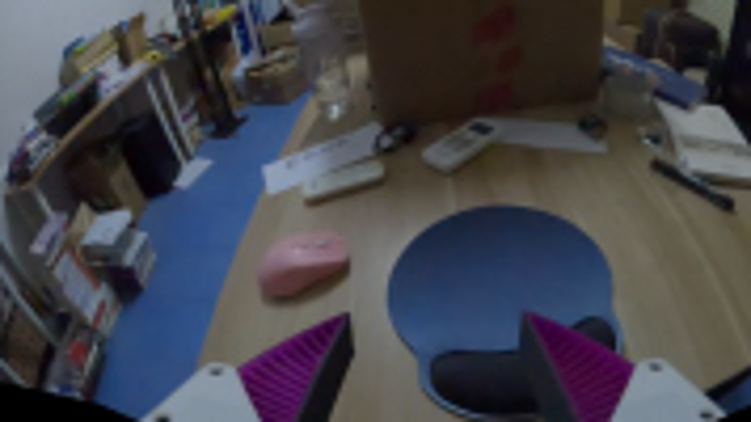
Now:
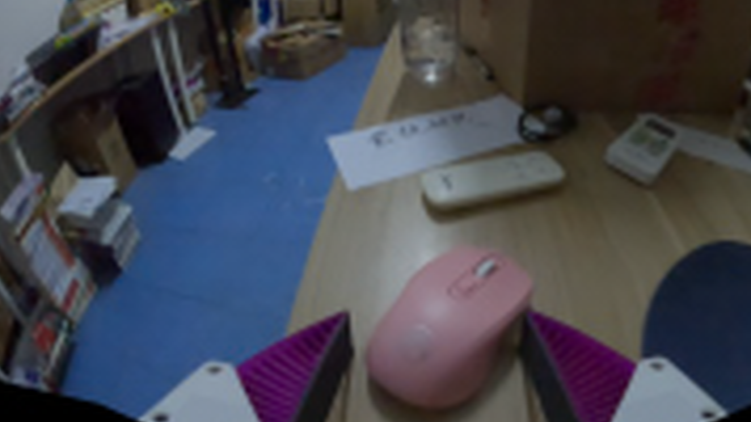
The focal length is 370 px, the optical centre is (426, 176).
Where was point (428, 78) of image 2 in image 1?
[332, 115]
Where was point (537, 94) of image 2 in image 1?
[391, 118]
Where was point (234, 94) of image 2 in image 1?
[225, 125]
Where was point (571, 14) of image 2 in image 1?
[399, 62]
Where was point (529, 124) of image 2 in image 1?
[382, 141]
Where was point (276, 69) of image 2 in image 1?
[261, 96]
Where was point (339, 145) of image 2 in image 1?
[268, 171]
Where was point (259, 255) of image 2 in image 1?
hidden
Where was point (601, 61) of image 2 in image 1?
[432, 87]
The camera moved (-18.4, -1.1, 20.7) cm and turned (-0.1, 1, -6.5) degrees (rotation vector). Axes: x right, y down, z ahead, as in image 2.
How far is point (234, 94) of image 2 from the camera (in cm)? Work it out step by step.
Same point in image 1: (225, 125)
Lens distortion: too large to triangulate
Depth ≈ 212.0 cm
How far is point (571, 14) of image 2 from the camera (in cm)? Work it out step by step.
Same point in image 1: (399, 62)
Lens distortion: too large to triangulate
Depth ≈ 34.1 cm
